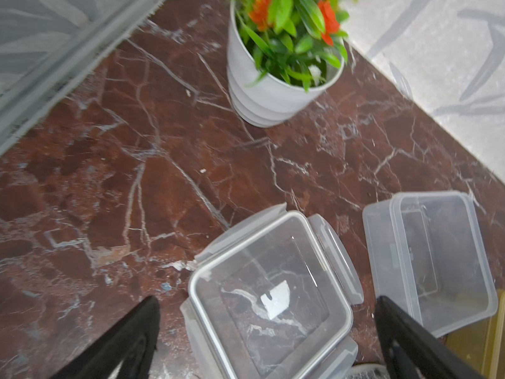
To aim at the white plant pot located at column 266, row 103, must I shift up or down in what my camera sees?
up
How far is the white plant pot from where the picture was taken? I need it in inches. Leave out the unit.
9.3
